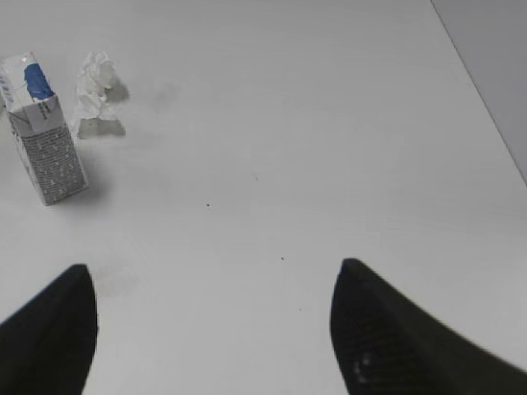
[request] In this image, is the milk narrower than 2 centimetres?
[reply] No.
[request] Looking at this photo, what's the depth of the milk? Answer in a sentence.
[reply] In this image, the depth of the milk is roughly 34.3 centimetres.
[request] In the real world, how long is the milk? Answer in a sentence.
[reply] Judging from the image, the milk is about 11.8 centimetres long.
